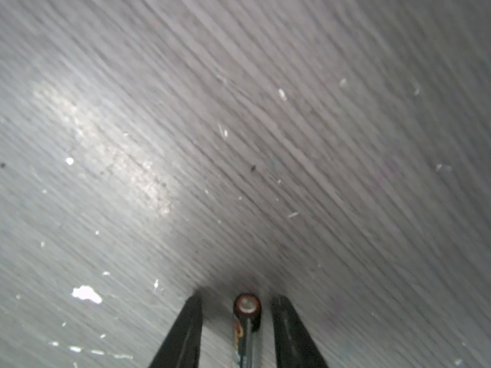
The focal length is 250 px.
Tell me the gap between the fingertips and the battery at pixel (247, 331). 0.008 metres
